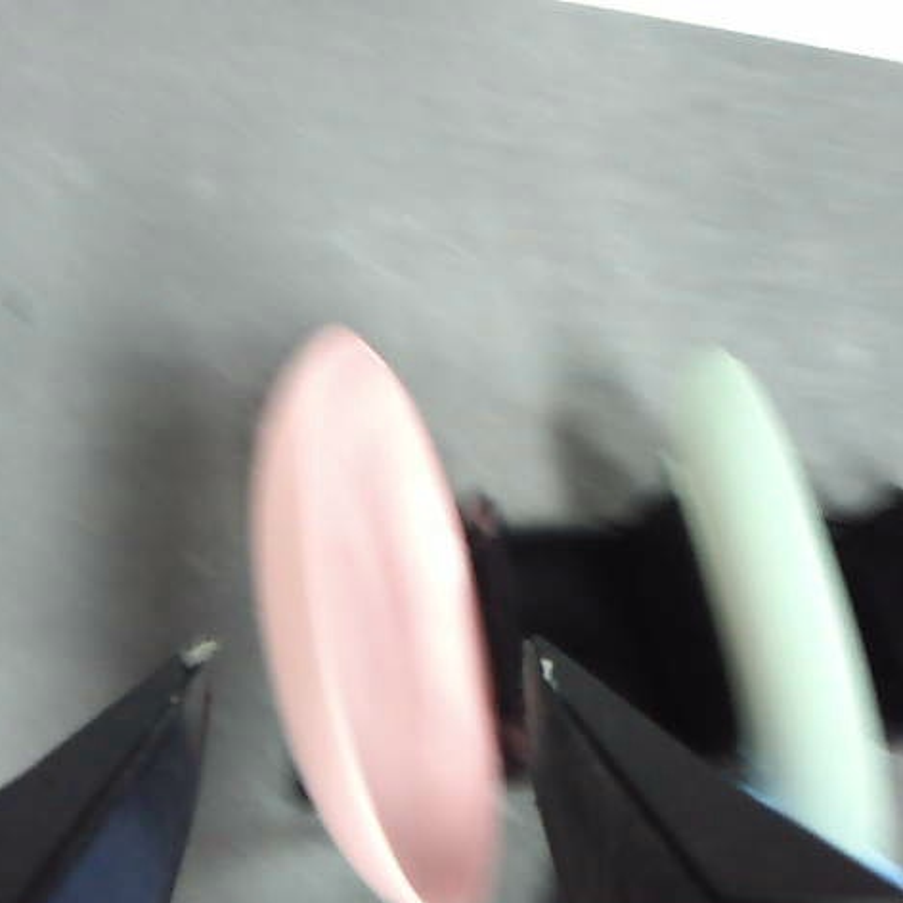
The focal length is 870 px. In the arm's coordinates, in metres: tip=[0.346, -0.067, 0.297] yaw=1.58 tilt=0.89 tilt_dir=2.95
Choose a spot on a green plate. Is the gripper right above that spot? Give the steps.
Green plate: pixel (766, 576)
Going straight down, the gripper lands at: (216, 854)
Gap right in the image ≈ 0.147 m
Gap up in the image ≈ 0.065 m
Image right, in the arm's axes = (cos(yaw), sin(yaw)) = (cos(1.58), sin(1.58)) = (-0.009, 1.000)
Image up, in the arm's axes = (-sin(yaw), cos(yaw)) = (-1.000, -0.009)
Move = gap right * image right + gap up * image up = 0.147 * (-0.009, 1.000) + 0.065 * (-1.000, -0.009) = (-0.066, 0.146) m
Goal = tip + move = (0.346, -0.067) + (-0.066, 0.146) = (0.280, 0.079) m
Distance to move = sqrt((-0.066)^2 + 0.146^2) = 0.160 m
Lined up (within 0.02 m)? 0.160 >= 0.02, so no
